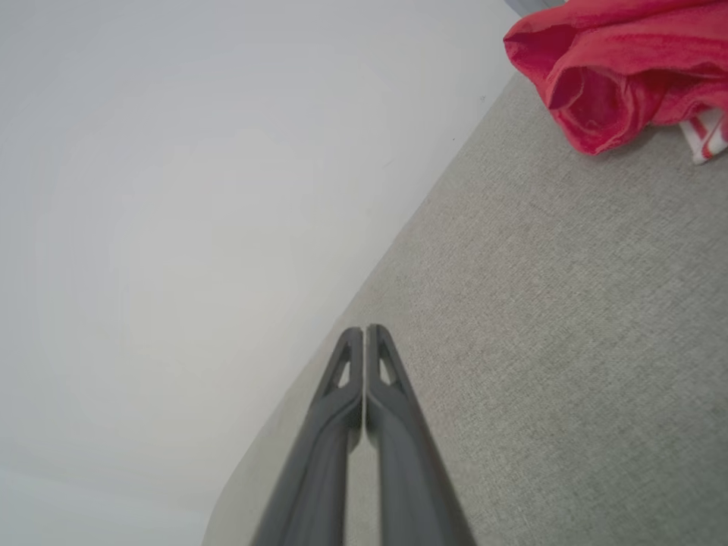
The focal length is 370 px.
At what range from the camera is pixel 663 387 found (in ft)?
0.454

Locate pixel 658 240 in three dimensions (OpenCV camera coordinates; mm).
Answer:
(127, -14, 161)

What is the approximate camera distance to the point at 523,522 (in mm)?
160

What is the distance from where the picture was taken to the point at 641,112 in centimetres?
17.3

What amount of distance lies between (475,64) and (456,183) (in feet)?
0.908

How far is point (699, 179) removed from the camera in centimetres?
15.6

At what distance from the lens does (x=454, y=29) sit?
19.38 inches

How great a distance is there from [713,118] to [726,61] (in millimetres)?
26

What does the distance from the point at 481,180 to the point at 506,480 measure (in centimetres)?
22.3

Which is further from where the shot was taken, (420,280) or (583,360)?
(420,280)

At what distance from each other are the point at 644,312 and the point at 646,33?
0.118 m

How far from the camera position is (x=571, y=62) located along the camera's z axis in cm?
17.8

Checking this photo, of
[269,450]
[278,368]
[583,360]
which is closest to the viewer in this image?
[583,360]

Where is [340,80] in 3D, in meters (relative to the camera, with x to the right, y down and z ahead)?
(-0.031, -0.249, 0.477)

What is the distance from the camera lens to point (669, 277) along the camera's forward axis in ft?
0.496

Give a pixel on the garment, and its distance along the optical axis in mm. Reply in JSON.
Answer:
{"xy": [660, 69], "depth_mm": 162}

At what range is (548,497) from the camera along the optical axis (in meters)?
0.156

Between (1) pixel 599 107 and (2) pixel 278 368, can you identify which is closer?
(1) pixel 599 107
